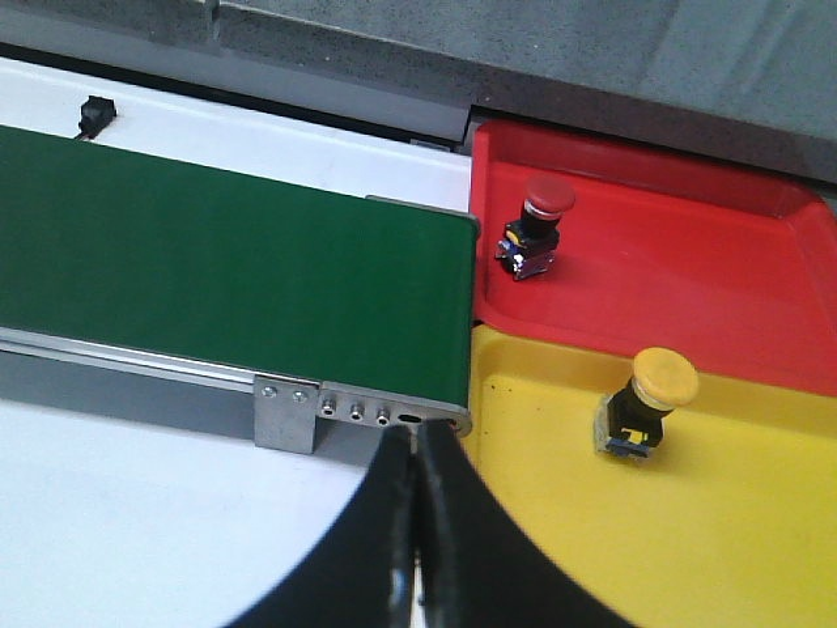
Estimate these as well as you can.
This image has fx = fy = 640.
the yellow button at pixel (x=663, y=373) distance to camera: 36.0 cm
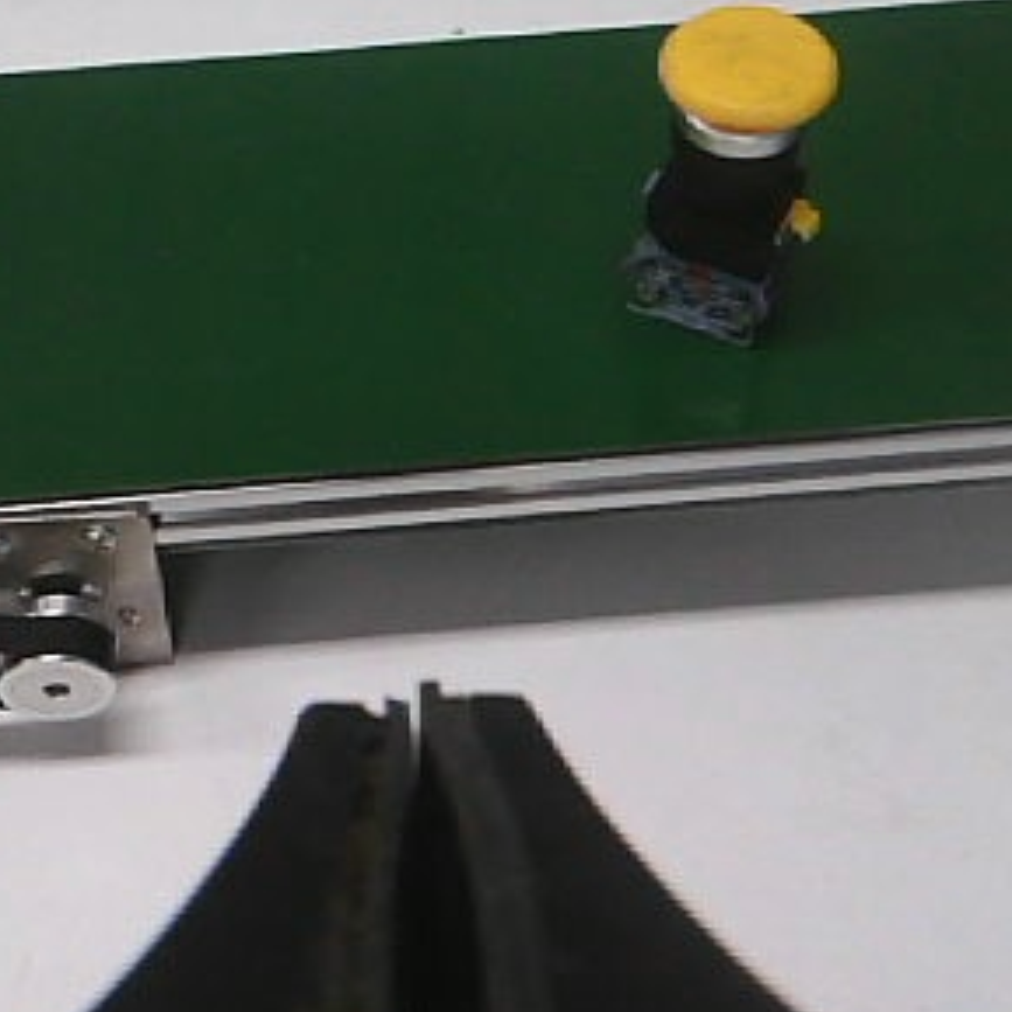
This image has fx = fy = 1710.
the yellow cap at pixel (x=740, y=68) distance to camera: 36.7 cm
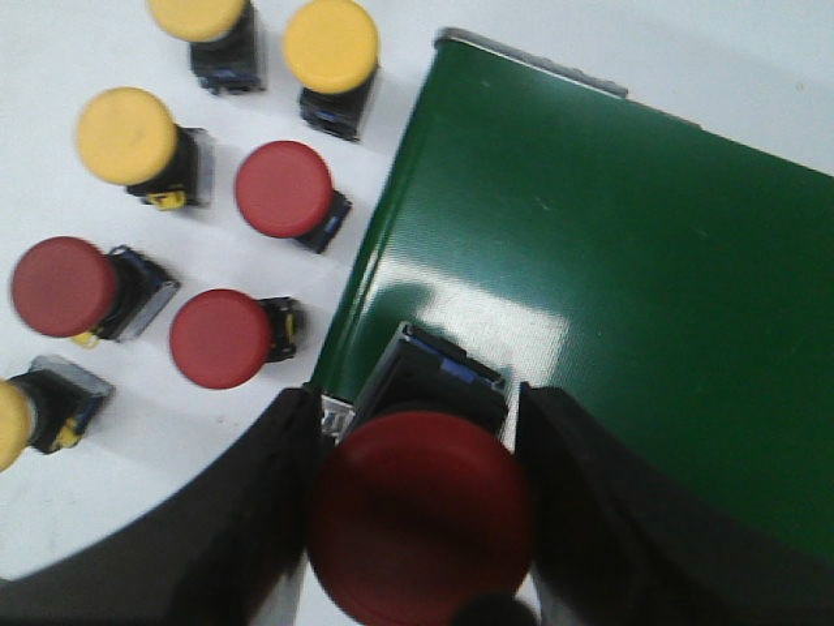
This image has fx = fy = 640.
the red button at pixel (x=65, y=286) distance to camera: 24.2 cm
